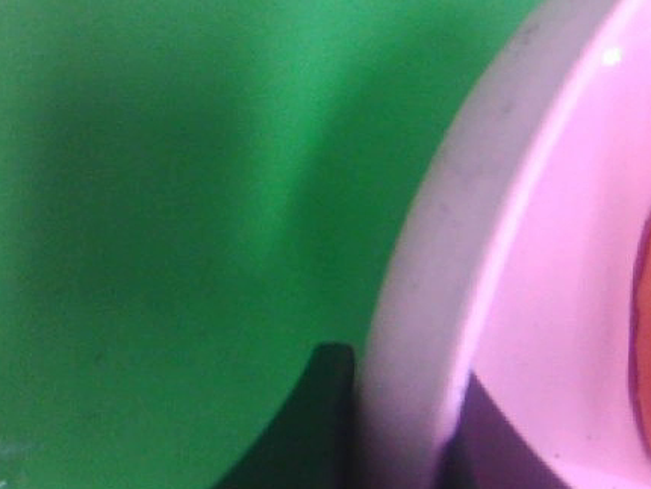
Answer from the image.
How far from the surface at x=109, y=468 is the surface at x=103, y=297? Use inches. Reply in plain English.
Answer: The surface at x=109, y=468 lies at a distance from the surface at x=103, y=297 of about 1.4 inches.
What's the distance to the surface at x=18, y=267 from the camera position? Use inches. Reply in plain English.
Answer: Relative to the camera, the surface at x=18, y=267 sits at a depth of 6.1 inches.
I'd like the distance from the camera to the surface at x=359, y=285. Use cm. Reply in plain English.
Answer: In camera coordinates, the surface at x=359, y=285 has a depth of 19.7 centimeters.
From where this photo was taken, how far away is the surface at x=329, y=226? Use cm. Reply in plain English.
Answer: Seen from the camera, the surface at x=329, y=226 lies at a depth of 19.0 centimeters.
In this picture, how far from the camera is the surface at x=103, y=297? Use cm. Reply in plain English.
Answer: The z-distance from the camera to the surface at x=103, y=297 is 16.4 centimeters.
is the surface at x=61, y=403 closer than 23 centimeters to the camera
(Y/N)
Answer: Y.
